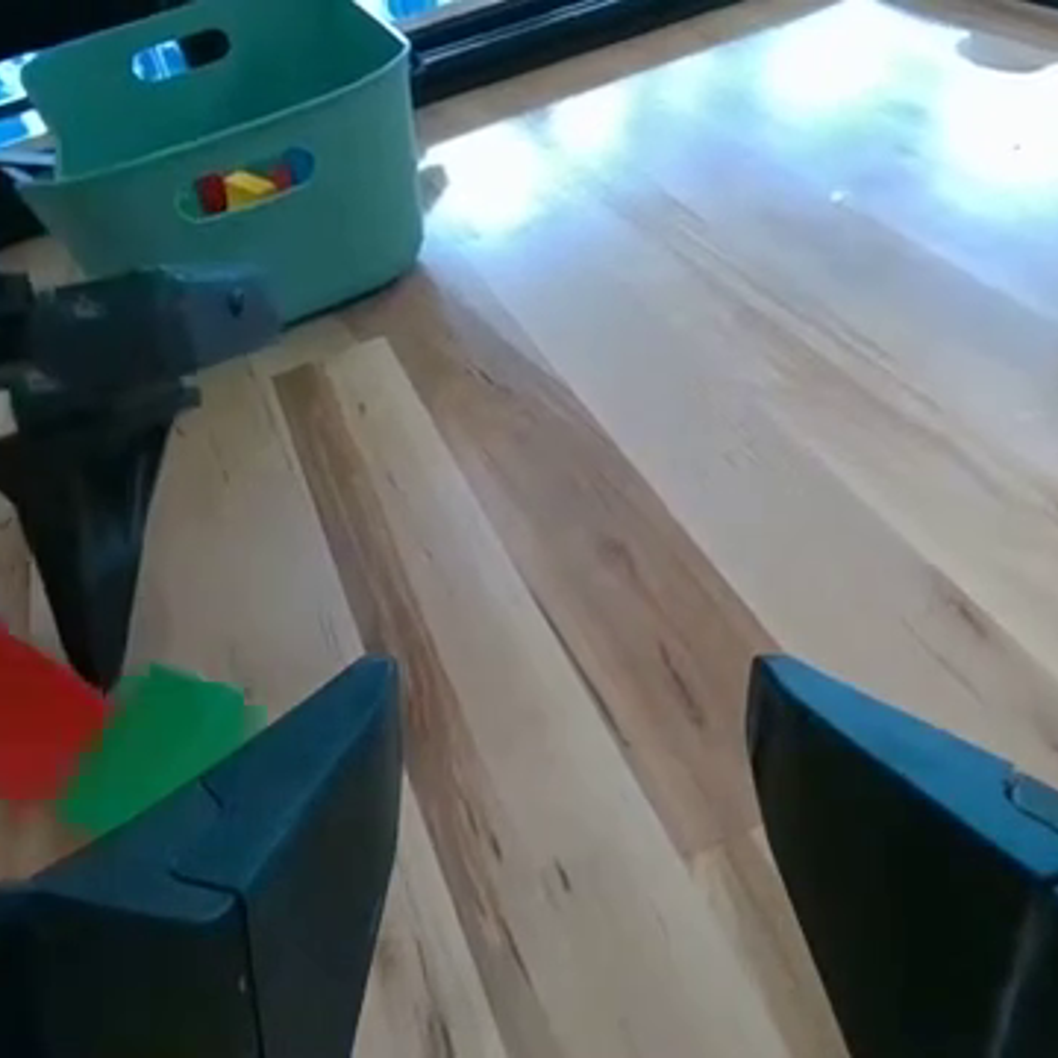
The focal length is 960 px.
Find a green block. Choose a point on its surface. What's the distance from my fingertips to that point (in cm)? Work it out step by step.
Where the fingertips would meet: pixel (590, 695), depth ≈ 10.9 cm
Green block: pixel (180, 724), depth ≈ 21.2 cm
Ahead = object depth − fingertip depth = 21.2 − 10.9 = 10.3 cm
Right of the fingertips ≈ -8.1 cm
Down from the fingertips ≈ 2.4 cm
Total distance = √(ahead² + right² + down²) = √(10.3² + (-8.1)² + 2.4²) = 13.3 cm
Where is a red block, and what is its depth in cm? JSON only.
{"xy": [13, 715], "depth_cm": 21.4}
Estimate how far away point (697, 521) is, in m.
0.254
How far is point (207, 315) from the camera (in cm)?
20.1
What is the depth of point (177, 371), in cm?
19.1
